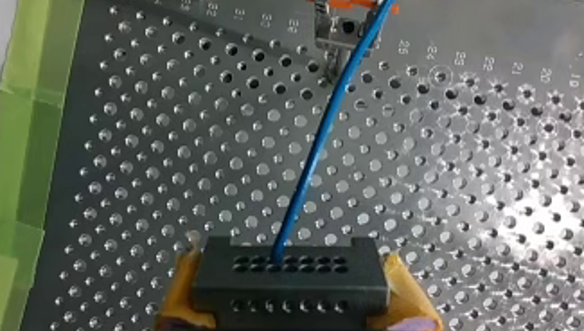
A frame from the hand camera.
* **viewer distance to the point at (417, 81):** 39.1 cm
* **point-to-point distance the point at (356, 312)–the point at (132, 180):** 31.6 cm
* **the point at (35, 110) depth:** 40.5 cm
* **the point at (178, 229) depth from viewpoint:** 39.9 cm
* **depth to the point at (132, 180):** 40.1 cm
